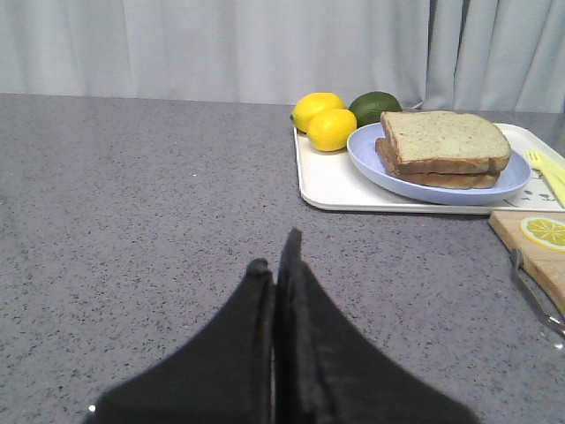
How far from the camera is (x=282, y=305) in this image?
4.26 inches

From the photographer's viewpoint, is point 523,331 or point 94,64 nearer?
point 523,331

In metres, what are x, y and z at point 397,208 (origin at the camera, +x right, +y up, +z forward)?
(0.129, -0.018, 0.488)

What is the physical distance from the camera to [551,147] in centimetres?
68.5

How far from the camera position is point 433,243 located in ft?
1.48

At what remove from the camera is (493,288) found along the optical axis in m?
0.40

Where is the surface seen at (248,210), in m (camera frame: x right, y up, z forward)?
(-0.039, -0.021, 0.488)

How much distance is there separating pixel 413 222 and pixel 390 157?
9.8 centimetres

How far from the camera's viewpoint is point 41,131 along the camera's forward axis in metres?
0.65

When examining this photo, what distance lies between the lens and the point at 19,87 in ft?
2.52

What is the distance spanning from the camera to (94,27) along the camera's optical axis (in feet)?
2.35

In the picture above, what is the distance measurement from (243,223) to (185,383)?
0.40 m

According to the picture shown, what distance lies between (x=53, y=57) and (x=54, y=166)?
286 millimetres

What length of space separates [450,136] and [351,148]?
0.12m

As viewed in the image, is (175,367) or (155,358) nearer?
(175,367)

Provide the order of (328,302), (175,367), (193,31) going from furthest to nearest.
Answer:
(193,31), (328,302), (175,367)

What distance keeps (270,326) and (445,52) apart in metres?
0.77

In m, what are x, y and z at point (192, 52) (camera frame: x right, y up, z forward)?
(-0.156, 0.239, 0.745)

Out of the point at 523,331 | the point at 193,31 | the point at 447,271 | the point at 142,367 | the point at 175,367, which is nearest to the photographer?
the point at 175,367

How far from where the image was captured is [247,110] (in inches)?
30.04

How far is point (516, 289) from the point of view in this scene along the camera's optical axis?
39.6 cm

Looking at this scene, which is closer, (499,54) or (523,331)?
(523,331)

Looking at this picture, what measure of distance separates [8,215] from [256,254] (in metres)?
0.27
